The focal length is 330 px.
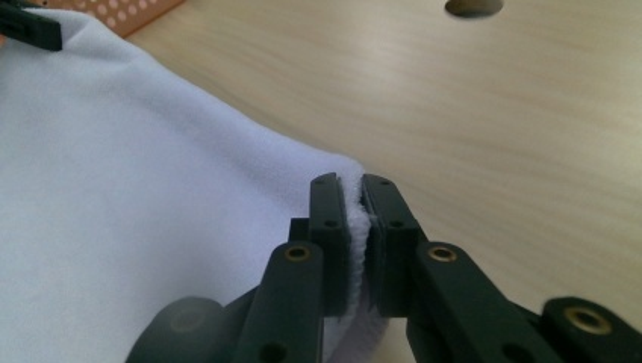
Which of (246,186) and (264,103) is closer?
(246,186)

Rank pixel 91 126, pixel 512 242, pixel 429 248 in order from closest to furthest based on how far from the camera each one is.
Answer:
pixel 429 248
pixel 512 242
pixel 91 126

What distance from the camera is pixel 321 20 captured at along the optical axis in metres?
0.339

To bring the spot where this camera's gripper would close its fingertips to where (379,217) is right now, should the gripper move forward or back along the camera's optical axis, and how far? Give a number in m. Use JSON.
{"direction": "back", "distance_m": 0.028}

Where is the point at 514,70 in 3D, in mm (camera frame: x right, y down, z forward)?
(142, -81, 239)

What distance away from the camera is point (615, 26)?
24.5 centimetres

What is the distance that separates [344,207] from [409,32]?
258mm

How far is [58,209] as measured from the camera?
211mm

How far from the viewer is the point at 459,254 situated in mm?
69

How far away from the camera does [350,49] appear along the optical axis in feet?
0.974

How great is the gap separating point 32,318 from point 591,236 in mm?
292

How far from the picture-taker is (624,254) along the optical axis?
0.153 m

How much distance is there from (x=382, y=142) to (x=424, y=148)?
2.8 centimetres

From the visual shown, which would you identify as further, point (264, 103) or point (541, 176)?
point (264, 103)

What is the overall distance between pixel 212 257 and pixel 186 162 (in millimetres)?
65

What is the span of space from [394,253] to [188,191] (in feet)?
0.484

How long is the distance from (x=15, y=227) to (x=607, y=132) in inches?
14.64

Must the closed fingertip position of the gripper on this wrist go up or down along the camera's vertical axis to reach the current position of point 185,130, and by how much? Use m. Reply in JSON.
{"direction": "up", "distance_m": 0.038}

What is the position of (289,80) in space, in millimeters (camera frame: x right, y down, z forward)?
(-27, -87, 287)

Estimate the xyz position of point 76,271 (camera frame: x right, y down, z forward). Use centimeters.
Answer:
(-13.8, 5.1, 18.5)

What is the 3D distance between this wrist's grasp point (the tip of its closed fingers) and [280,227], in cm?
6.3

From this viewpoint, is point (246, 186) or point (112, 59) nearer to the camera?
point (246, 186)

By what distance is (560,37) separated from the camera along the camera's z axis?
9.87 inches

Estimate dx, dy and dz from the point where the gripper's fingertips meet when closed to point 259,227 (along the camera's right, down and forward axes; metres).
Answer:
(-0.040, 0.018, 0.058)

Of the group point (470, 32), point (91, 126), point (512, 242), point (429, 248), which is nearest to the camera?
point (429, 248)

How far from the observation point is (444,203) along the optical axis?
0.616 ft

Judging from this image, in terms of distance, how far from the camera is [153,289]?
0.168 meters
